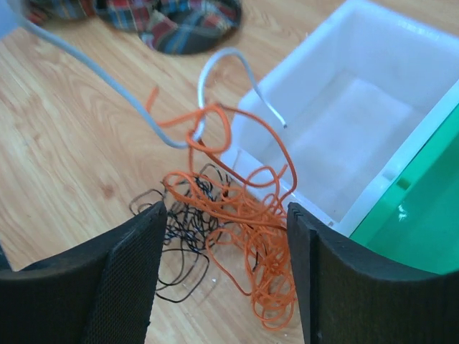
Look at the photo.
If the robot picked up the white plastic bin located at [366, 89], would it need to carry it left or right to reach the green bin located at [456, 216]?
Right.
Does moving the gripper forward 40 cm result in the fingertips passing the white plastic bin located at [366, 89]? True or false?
True.
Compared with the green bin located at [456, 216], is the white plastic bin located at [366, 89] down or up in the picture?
Up.
